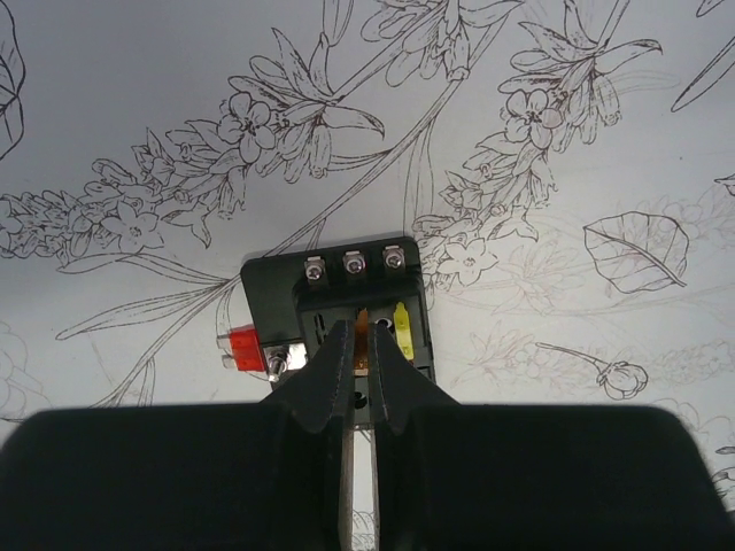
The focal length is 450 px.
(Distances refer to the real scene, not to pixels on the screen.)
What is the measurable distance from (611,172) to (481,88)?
5.9 cm

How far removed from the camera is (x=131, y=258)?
180mm

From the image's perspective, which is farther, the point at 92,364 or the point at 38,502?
the point at 92,364

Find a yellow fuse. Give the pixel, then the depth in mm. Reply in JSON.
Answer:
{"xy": [401, 327], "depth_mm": 167}

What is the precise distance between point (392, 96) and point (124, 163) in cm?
10.2

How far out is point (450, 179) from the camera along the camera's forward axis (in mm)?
168

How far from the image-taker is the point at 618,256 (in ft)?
0.585

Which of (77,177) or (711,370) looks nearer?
(77,177)

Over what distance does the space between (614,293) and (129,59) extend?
20.4cm

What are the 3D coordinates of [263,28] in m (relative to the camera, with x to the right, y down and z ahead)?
(-0.035, -0.084, 0.150)

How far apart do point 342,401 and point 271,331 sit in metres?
0.109

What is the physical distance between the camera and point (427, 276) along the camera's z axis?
18.2cm

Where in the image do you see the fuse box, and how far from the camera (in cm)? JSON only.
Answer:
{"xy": [287, 293], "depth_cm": 17.9}

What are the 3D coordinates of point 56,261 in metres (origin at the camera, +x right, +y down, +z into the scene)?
(-0.126, -0.006, 0.181)

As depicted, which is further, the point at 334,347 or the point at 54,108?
the point at 54,108

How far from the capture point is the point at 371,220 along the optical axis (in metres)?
0.174

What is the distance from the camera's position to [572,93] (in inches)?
6.17

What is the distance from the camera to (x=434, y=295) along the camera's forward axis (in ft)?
0.606

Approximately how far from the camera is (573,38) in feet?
0.494
